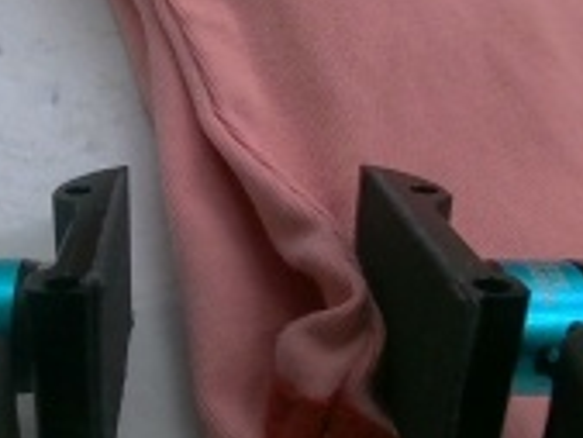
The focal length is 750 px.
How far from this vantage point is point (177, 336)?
0.10 meters

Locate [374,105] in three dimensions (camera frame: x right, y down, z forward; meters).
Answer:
(0.012, -0.017, 0.117)

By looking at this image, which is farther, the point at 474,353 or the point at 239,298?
the point at 239,298

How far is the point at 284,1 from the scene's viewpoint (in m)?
0.12

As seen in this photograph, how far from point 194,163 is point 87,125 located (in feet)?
0.10

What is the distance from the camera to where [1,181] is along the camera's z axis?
0.373 ft

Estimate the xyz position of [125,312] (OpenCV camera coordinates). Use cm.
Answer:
(-1.9, 1.1, 8.6)

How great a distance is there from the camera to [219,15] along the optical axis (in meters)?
0.12

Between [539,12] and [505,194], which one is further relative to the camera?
[539,12]

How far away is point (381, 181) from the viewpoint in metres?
0.10

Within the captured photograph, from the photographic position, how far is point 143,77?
12.9 cm

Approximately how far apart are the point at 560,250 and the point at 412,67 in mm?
36

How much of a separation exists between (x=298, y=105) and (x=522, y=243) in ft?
0.13

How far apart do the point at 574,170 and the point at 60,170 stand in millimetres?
85

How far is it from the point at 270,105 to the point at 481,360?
0.05 metres

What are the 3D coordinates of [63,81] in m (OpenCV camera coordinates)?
(-0.040, -0.024, 0.127)

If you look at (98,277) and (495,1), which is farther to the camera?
(495,1)

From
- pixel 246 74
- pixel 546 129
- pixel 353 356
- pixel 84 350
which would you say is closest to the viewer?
pixel 84 350

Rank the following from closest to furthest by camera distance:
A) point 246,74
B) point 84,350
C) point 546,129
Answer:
point 84,350 < point 246,74 < point 546,129

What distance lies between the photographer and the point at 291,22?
116 millimetres

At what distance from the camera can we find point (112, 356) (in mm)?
77

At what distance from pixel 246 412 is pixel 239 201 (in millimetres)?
29

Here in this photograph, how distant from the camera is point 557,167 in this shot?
131 mm
